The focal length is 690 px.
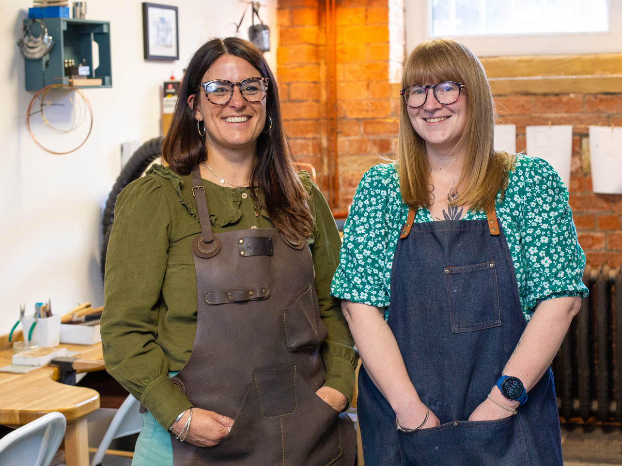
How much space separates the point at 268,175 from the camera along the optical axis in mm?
1711

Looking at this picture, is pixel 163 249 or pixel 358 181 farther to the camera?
pixel 358 181

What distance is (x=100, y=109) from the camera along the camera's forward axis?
282 centimetres

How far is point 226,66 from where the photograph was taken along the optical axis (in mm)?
1614

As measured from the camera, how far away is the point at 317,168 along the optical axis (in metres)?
3.95

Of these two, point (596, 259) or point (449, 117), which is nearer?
point (449, 117)

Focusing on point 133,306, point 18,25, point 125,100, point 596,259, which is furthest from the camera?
point 596,259

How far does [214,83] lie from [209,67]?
0.17 ft

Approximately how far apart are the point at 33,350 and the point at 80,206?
0.62 meters

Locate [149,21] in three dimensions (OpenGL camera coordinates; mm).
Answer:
(-709, 932, -3028)

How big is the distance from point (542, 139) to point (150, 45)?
2.09 meters

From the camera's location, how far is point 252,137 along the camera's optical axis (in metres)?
1.64

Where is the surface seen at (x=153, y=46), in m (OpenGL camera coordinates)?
(-0.70, 0.83, -3.06)

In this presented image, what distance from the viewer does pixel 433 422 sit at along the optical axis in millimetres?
1512

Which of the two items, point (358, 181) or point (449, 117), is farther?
point (358, 181)

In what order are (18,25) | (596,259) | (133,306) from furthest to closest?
(596,259) → (18,25) → (133,306)

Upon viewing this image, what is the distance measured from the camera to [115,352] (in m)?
1.48

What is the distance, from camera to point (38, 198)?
256cm

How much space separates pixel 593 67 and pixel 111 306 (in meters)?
3.23

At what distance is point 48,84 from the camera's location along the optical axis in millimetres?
2472

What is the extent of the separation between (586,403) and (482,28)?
86.5 inches

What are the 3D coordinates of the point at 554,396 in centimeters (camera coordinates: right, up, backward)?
(57, -38, -161)

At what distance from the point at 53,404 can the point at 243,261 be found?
83 cm
